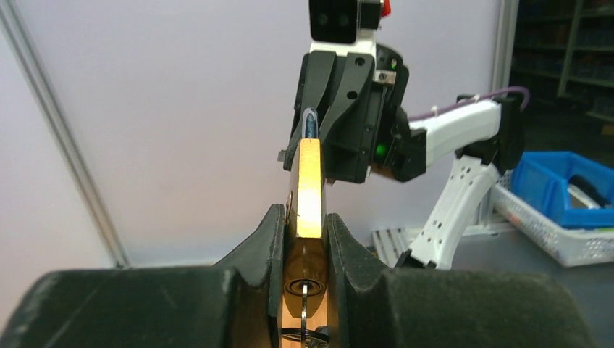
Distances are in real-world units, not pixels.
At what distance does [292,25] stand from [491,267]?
68.0cm

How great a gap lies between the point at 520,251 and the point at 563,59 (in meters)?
4.580

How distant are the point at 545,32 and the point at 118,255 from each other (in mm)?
5329

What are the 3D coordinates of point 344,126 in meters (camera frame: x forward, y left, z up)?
(0.237, -0.024, 0.038)

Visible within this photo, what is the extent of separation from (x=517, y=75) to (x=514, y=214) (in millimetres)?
4980

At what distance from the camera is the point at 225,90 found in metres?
0.714

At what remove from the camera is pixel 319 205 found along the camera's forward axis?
10.9cm

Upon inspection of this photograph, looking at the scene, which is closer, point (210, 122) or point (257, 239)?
point (257, 239)

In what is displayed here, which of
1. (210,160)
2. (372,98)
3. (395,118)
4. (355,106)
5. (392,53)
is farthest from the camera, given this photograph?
(210,160)

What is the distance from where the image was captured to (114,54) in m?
0.681

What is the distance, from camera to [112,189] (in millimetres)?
816

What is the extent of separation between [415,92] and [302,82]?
1.775ft

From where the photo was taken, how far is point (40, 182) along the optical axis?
693 millimetres

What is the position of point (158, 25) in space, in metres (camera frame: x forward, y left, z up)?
(0.659, 0.327, 0.324)

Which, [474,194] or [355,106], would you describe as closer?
[355,106]

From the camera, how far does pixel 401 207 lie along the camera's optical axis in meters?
0.835

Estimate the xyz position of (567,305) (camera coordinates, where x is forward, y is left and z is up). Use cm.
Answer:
(3.4, -2.8, -1.4)

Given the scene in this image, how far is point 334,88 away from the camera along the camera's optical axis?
240 mm

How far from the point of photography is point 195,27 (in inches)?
26.06

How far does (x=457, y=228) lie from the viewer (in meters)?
0.499

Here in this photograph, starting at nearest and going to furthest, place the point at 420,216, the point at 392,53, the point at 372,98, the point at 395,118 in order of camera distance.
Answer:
the point at 372,98 < the point at 392,53 < the point at 395,118 < the point at 420,216

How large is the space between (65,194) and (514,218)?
1.109 meters
